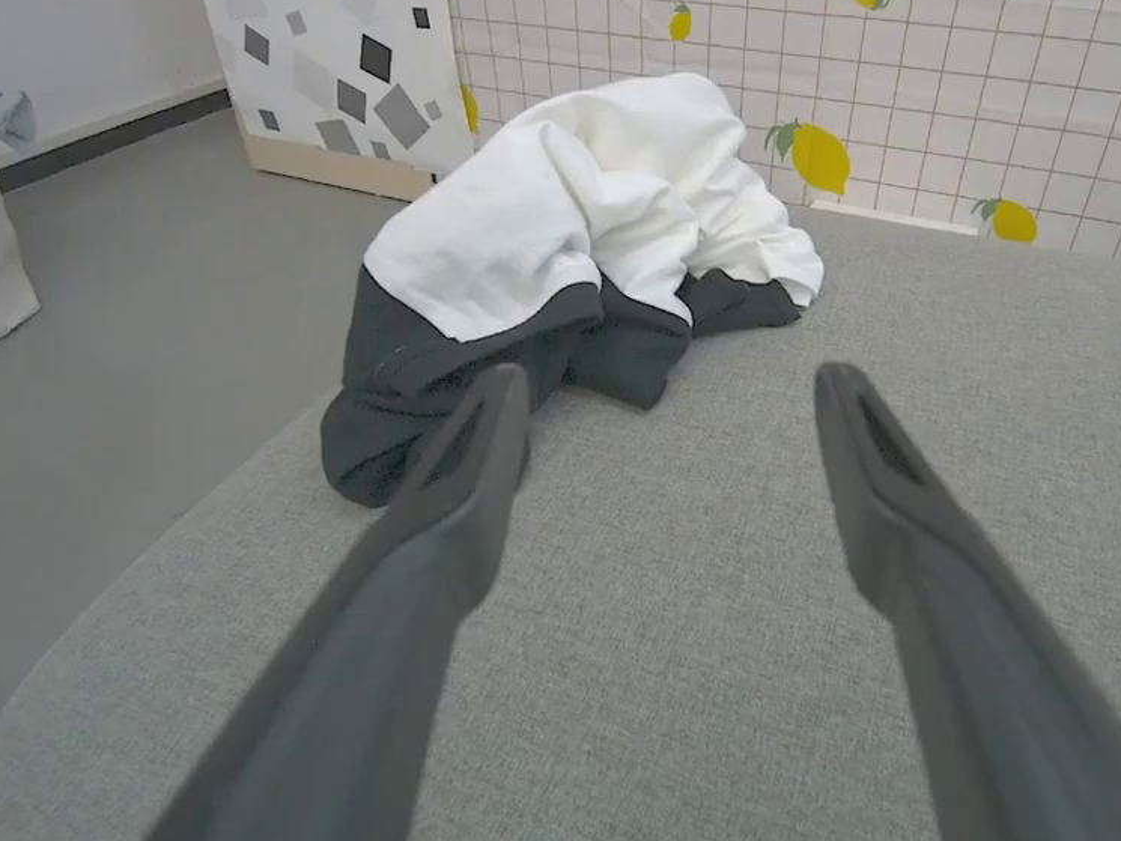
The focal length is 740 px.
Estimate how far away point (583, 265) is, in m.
0.306
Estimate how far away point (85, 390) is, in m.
0.950
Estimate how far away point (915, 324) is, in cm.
37.6
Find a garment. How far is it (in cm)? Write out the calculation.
Location: (601, 244)
Edges: (325, 412), (747, 166)
Size in the image = √((747 − 325)² + (412 − 166)²) = 488 px
Physical size ≈ 23.3 cm
Distance = focal length × physical size / size in the image = 740 × 23.3 / 488 = 35.3 cm
